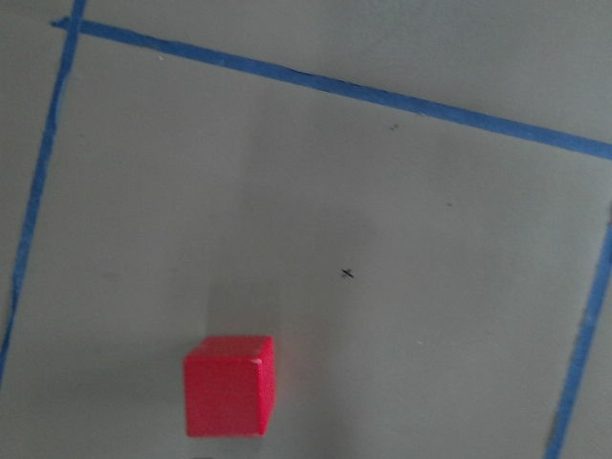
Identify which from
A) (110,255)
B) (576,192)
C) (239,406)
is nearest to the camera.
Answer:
(239,406)

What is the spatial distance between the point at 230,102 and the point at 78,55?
11.8 centimetres

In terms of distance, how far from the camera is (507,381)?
12.13 inches

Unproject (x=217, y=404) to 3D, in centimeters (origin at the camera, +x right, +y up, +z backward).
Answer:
(-5.5, -10.9, -27.3)

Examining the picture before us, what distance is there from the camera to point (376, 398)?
1.035ft

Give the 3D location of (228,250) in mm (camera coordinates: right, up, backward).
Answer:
(-57, -16, -319)

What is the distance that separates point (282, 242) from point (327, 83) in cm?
11.6

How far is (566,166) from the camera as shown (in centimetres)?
29.9

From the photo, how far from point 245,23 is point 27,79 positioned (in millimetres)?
167

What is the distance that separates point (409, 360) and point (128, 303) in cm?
20.8

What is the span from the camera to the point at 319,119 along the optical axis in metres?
0.31

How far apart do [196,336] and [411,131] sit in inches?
8.36

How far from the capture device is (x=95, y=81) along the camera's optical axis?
1.055 feet

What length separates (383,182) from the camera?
0.31 m

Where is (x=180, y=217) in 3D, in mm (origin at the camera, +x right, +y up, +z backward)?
(-92, 8, -321)

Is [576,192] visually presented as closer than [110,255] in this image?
Yes

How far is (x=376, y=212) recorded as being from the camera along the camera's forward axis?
0.31 meters

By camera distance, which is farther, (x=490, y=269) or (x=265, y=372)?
(x=490, y=269)

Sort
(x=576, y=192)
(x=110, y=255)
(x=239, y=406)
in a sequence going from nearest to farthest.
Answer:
(x=239, y=406), (x=576, y=192), (x=110, y=255)

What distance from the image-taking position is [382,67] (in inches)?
12.06

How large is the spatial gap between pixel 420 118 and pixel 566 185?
0.358 feet

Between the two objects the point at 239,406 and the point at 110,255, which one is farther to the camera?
the point at 110,255

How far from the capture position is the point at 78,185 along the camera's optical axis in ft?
1.07
